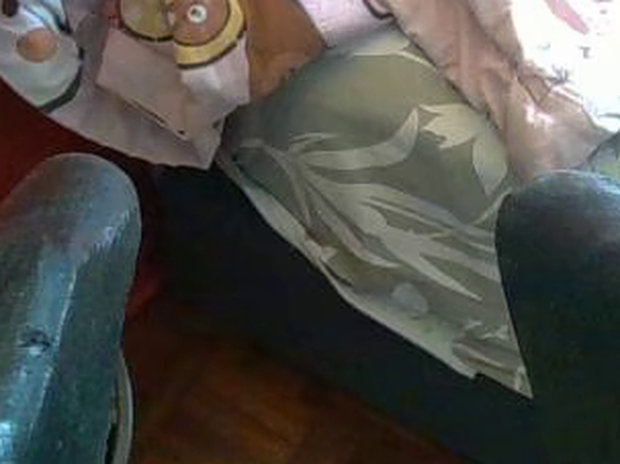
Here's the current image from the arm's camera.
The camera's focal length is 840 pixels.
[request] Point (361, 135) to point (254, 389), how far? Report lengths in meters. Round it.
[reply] approx. 0.39 m
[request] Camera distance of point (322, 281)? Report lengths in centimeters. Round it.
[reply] approx. 75 cm
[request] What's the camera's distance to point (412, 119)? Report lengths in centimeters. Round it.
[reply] approx. 59 cm
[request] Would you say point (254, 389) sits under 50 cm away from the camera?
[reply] no
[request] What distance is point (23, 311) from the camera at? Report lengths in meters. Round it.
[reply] approx. 0.07 m
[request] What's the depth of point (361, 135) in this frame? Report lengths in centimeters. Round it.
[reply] approx. 61 cm
